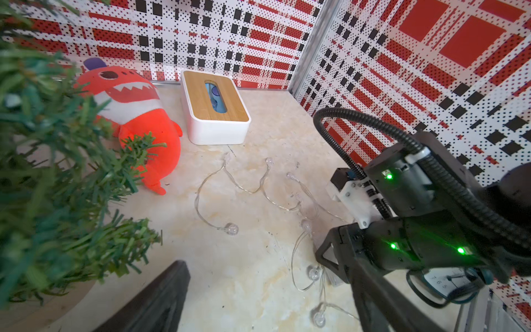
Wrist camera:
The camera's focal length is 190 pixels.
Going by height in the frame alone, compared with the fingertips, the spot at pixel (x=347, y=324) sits lower.
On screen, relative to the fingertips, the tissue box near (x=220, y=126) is higher.
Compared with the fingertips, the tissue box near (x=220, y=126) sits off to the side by 9.6 cm to the left.
